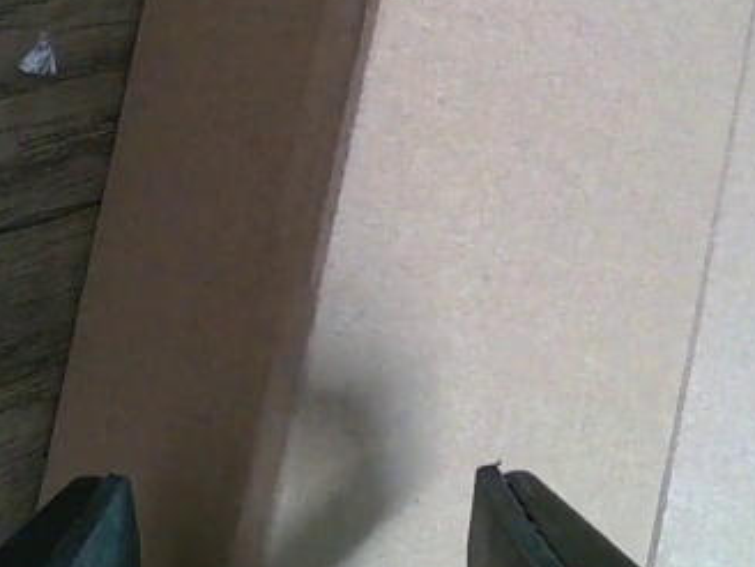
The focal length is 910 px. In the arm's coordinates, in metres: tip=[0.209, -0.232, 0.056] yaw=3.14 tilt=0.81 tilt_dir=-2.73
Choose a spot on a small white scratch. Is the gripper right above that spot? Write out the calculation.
Small white scratch: pixel (37, 63)
Spot straight below the gripper: (305, 526)
Offset right in the image ≈ -0.002 m
Offset up in the image ≈ 0.049 m
Image right, in the arm's axes = (cos(yaw), sin(yaw)) = (cos(3.14), sin(3.14)) = (-1.000, 0.002)
Image up, in the arm's axes = (-sin(yaw), cos(yaw)) = (-0.002, -1.000)
Move = offset right × image right + offset up × image up = -0.002 × (-1.000, 0.002) + 0.049 × (-0.002, -1.000) = (0.002, -0.049) m
Target = tip + move = (0.209, -0.232) + (0.002, -0.049) = (0.211, -0.281) m
Length of the move = √(0.002² + (-0.049)²) = 0.049 m
Lined up (within 0.02 m)? 0.049 ≥ 0.02, so no
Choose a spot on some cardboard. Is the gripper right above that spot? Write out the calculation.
Cardboard: pixel (512, 118)
Spot straight below the gripper: (305, 526)
Offset right in the image ≈ 0.031 m
Offset up in the image ≈ 0.042 m
Image right, in the arm's axes = (cos(yaw), sin(yaw)) = (cos(3.14), sin(3.14)) = (-1.000, 0.002)
Image up, in the arm's axes = (-sin(yaw), cos(yaw)) = (-0.002, -1.000)
Move = offset right × image right + offset up × image up = 0.031 × (-1.000, 0.002) + 0.042 × (-0.002, -1.000) = (-0.031, -0.042) m
Target = tip + move = (0.209, -0.232) + (-0.031, -0.042) = (0.178, -0.274) m
Length of the move = √((-0.031)² + (-0.042)²) = 0.052 m
Lined up (within 0.02 m)? 0.052 ≥ 0.02, so no
